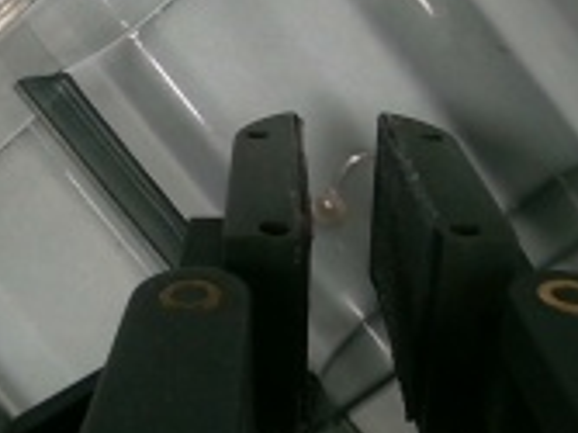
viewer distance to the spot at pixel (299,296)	3.0 in
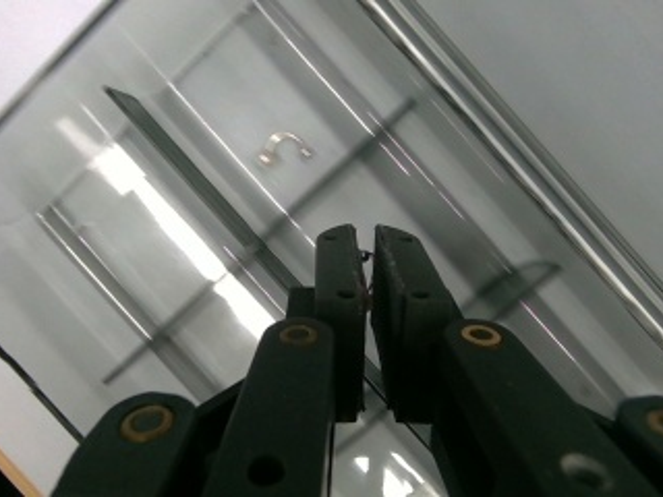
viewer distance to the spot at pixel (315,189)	5.8 in
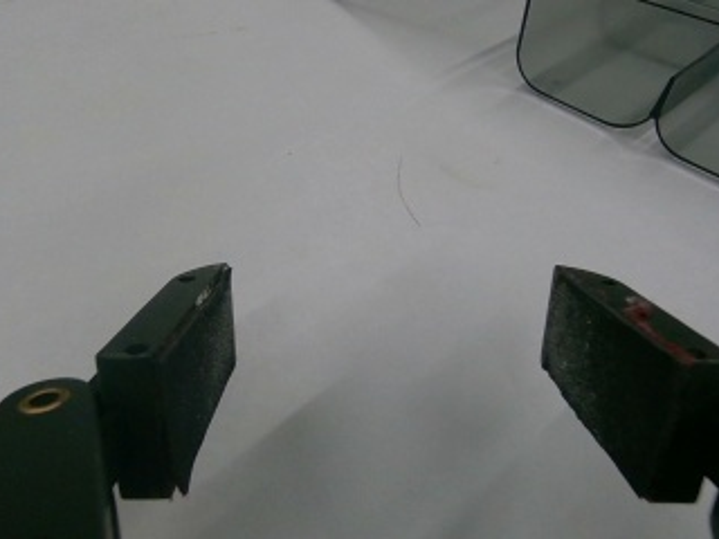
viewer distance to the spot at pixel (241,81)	8.6 in
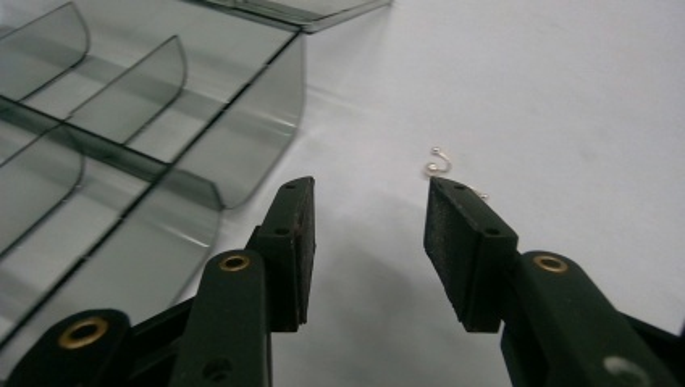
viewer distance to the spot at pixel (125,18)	7.5 in
